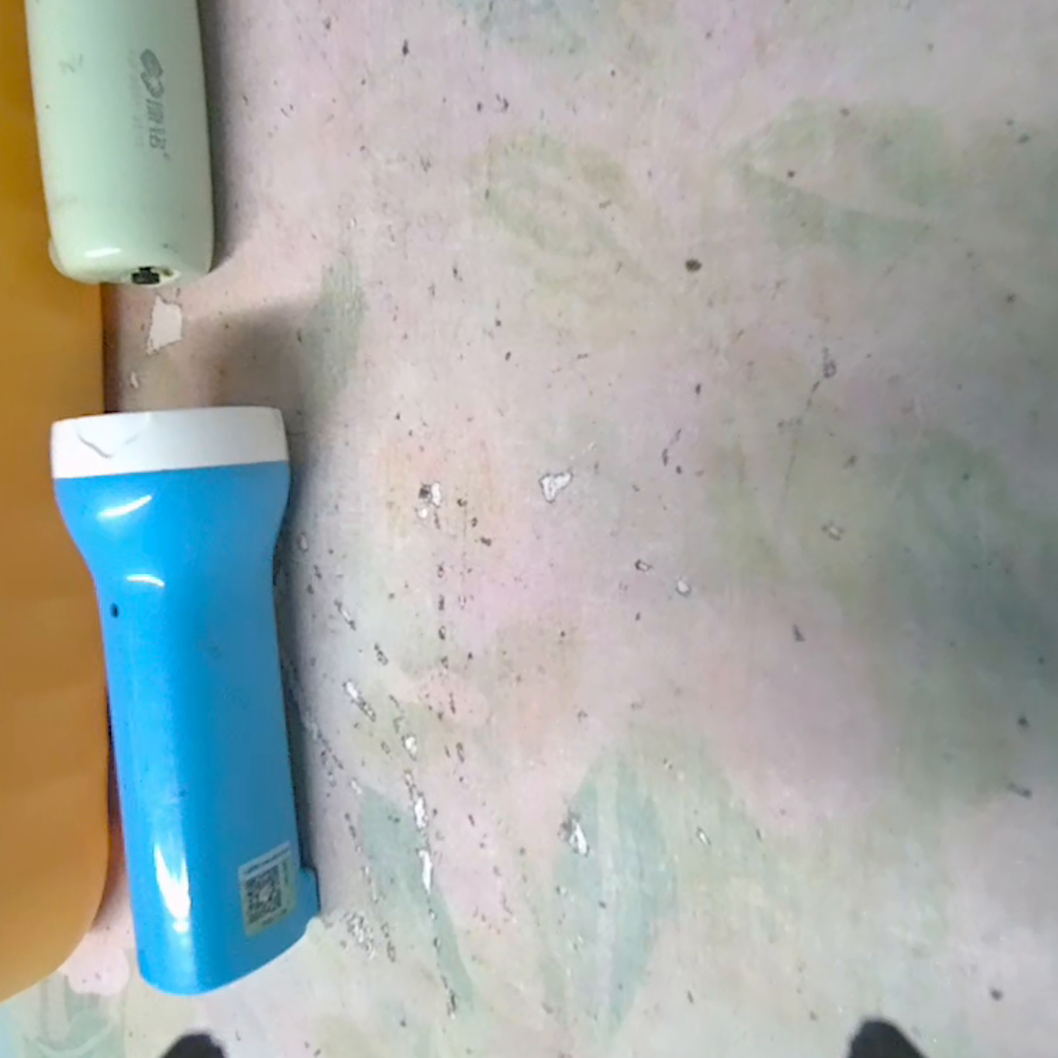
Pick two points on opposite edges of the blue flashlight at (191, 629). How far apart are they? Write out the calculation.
Real span ≈ 11.4 cm
Opposite edges: (162, 412), (240, 978)
Span in pixels = √((240 − 162)² + (978 − 412)²) = 571 px
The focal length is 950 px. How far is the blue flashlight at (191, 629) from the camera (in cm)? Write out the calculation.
Depth = focal length × real span ÷ span in pixels = 950 × 11.4 ÷ 571 = 19.0 cm
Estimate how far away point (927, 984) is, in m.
0.15
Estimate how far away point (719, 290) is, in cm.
16.1
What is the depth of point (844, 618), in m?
0.15
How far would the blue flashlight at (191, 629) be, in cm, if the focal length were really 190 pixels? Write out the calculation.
Depth = focal length × real span ÷ span in pixels = 190 × 11.4 ÷ 571 = 3.8 cm
